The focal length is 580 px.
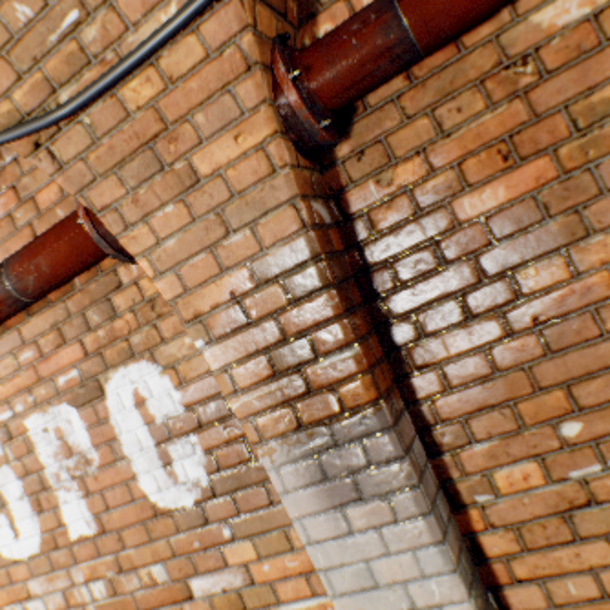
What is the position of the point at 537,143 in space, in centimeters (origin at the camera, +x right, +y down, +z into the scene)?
(66, -47, 174)

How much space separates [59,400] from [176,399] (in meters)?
0.62

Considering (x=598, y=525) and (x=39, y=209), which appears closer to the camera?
(x=598, y=525)

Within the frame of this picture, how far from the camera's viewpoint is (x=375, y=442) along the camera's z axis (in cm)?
181

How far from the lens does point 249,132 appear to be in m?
1.70

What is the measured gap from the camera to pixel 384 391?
185cm

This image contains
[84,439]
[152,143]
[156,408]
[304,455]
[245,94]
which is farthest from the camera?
[84,439]

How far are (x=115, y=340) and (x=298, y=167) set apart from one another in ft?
3.65

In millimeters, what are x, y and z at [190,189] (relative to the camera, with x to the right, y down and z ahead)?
(-365, -364, 1798)

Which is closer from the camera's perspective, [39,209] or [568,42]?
[568,42]

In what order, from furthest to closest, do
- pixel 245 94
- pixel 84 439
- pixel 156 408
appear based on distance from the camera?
1. pixel 84 439
2. pixel 156 408
3. pixel 245 94

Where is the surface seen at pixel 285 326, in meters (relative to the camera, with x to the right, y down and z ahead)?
(-0.07, 0.06, 1.83)

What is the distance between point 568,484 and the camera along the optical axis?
72.5 inches

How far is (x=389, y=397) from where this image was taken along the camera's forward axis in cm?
188

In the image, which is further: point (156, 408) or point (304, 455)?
point (156, 408)

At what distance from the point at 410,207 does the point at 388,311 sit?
0.34 m

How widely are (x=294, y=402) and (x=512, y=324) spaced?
0.70 m

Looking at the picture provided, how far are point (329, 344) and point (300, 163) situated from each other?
0.56 m

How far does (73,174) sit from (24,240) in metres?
0.78

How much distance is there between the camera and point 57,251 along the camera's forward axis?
2.15 metres

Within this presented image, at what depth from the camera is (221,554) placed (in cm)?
231

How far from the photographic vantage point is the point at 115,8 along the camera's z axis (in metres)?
1.59

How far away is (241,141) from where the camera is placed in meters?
1.71
